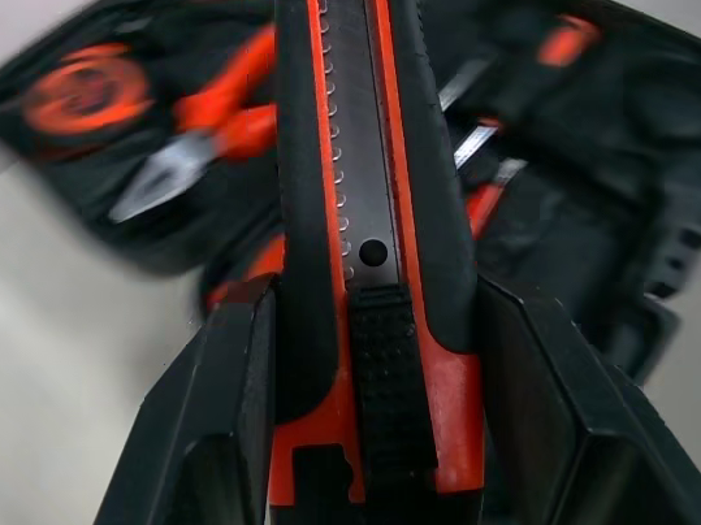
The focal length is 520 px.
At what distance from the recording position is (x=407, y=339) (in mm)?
85

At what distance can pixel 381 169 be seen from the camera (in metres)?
0.097

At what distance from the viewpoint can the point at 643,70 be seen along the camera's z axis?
0.241 metres

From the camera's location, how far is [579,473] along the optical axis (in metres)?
0.062

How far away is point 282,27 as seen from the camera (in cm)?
10.7

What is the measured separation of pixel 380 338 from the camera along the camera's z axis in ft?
0.278

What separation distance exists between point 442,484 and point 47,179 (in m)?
0.188

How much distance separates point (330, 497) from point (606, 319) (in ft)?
0.443

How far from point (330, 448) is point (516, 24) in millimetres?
246

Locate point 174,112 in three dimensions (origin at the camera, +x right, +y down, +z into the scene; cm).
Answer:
(-7.5, -6.5, 21.6)

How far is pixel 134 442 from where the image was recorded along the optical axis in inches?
2.33

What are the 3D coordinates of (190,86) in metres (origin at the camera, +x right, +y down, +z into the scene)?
(-0.072, -0.079, 0.225)

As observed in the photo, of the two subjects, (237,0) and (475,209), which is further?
(237,0)

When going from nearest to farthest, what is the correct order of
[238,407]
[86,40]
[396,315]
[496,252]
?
[238,407], [396,315], [496,252], [86,40]

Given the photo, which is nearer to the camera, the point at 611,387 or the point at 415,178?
the point at 611,387

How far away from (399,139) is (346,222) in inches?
0.79

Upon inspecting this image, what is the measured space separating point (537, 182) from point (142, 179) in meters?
0.157

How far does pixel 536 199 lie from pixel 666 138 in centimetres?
7.0

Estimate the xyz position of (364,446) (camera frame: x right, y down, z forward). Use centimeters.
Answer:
(0.2, 2.9, 8.0)

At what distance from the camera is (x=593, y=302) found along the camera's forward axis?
0.186 meters

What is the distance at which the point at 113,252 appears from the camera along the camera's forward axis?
0.181 m

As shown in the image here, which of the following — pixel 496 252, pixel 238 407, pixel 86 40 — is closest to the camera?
pixel 238 407

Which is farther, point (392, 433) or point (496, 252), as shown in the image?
point (496, 252)
